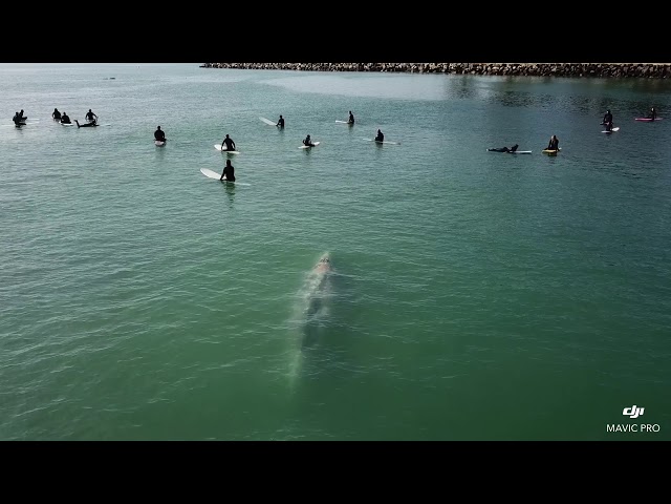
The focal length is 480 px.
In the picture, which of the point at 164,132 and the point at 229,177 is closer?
the point at 229,177

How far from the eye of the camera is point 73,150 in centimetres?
5712

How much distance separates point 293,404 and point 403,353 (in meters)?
5.34

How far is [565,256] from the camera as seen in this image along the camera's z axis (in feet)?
94.6

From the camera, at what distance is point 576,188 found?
4172 centimetres

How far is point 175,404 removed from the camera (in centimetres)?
1753

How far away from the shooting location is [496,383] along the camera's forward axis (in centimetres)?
1866

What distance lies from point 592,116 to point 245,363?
74483mm

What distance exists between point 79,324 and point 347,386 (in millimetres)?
12757

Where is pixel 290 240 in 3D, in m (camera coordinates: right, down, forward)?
(-2.91, -0.72, 31.64)

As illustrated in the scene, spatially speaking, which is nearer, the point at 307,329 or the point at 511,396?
the point at 511,396

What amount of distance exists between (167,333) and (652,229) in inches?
1227

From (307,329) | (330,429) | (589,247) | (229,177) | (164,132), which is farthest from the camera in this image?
(164,132)

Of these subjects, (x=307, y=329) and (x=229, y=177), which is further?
(x=229, y=177)

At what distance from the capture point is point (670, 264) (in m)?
27.5

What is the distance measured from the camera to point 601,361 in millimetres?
19719

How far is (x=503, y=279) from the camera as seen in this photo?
26062 mm

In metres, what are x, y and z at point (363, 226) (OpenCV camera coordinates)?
(1.96, -1.81, 34.22)

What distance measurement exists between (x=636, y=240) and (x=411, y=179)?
20.1 m

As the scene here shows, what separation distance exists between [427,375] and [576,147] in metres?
47.5

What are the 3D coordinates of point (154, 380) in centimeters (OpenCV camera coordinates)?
(-699, 497, 1875)

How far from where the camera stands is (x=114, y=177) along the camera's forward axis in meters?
46.2

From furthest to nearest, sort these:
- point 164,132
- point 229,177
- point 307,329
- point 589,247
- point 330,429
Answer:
point 164,132 → point 229,177 → point 589,247 → point 307,329 → point 330,429
